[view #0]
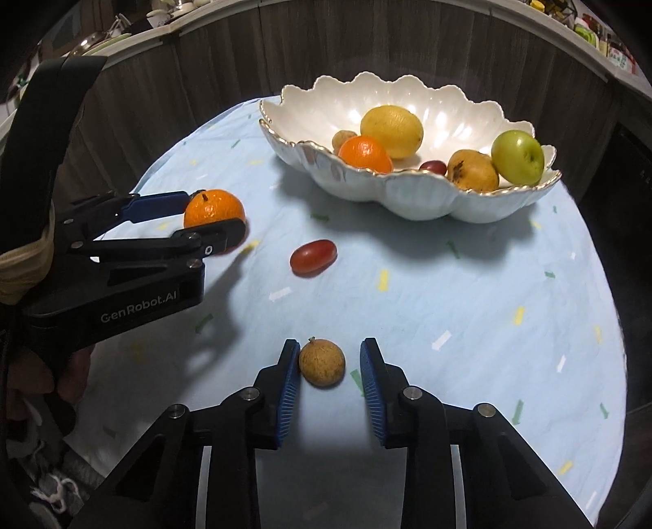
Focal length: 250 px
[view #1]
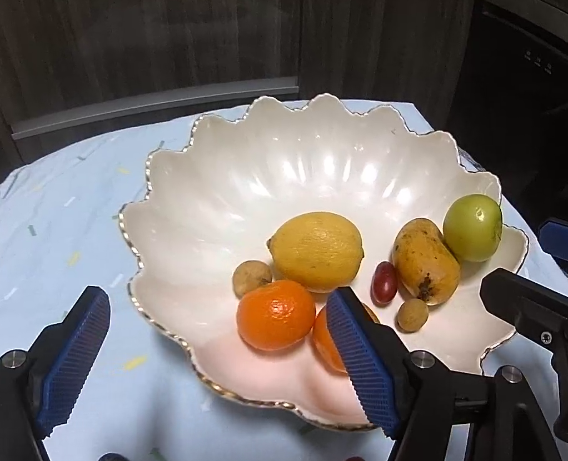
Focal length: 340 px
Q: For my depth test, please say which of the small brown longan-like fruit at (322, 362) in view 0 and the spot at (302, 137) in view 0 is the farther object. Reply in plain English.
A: The spot at (302, 137) in view 0.
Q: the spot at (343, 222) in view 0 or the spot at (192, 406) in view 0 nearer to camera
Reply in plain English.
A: The spot at (192, 406) in view 0 is closer.
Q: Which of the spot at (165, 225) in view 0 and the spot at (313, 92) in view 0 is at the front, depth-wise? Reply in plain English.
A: The spot at (165, 225) in view 0, I think.
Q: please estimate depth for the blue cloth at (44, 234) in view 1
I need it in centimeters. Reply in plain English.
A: It's roughly 25.1 cm from the lens.
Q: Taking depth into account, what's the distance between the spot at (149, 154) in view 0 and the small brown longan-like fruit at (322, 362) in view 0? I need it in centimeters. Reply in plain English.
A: About 92.9 cm apart.
